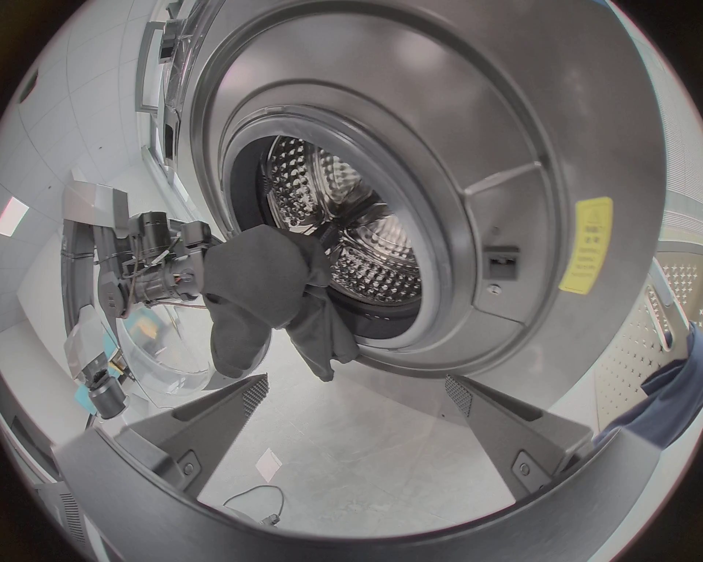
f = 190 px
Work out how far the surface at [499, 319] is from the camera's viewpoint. 11.7 centimetres
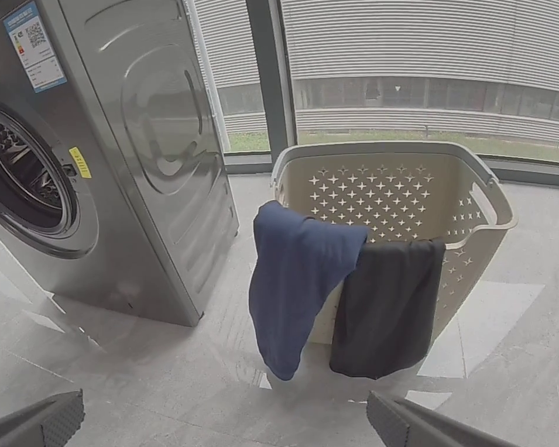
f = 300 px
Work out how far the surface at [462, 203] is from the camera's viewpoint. 57.4 centimetres
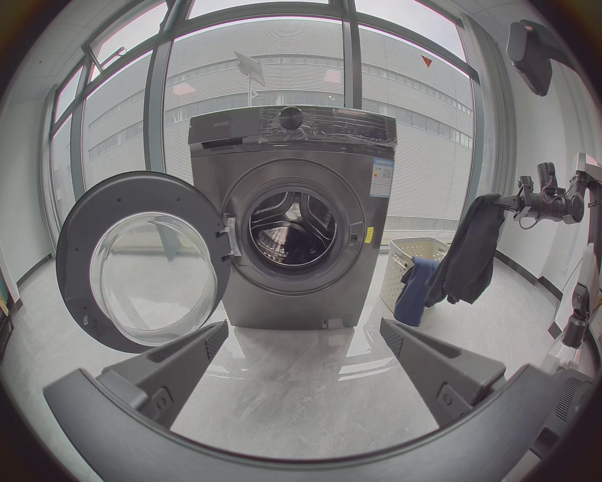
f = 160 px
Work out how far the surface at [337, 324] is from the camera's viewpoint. 67.3 centimetres
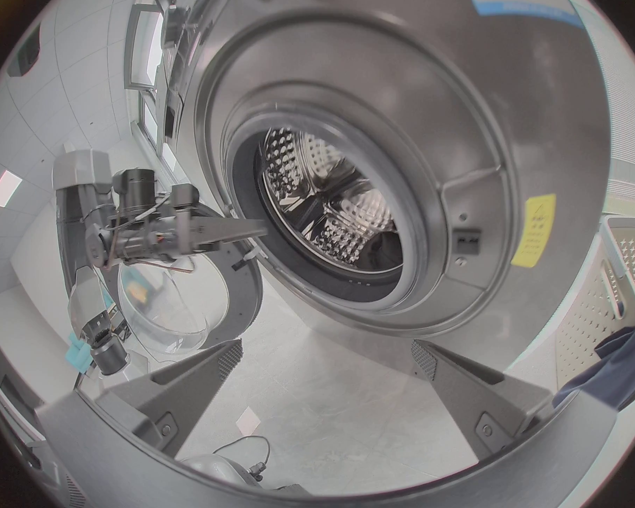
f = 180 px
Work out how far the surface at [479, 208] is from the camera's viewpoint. 8.9 centimetres
